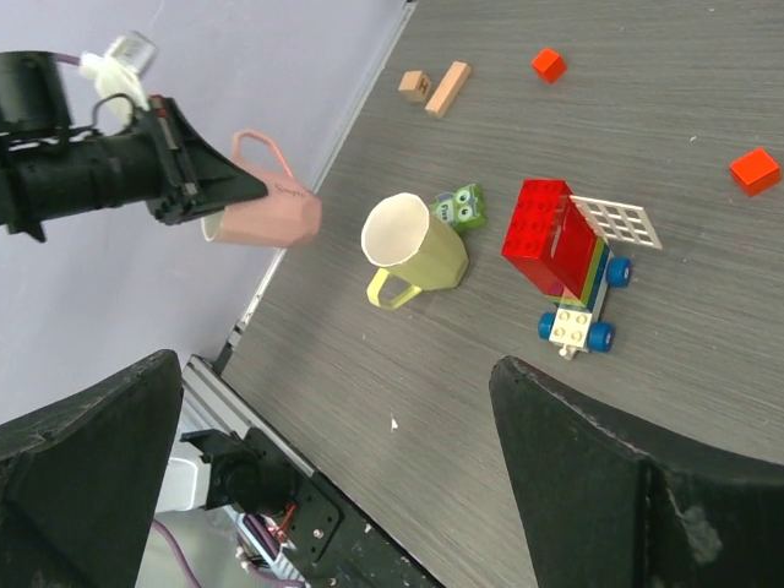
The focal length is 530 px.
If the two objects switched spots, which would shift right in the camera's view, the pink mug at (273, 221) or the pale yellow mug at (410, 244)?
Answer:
the pink mug
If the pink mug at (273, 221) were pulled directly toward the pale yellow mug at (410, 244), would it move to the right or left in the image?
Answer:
right
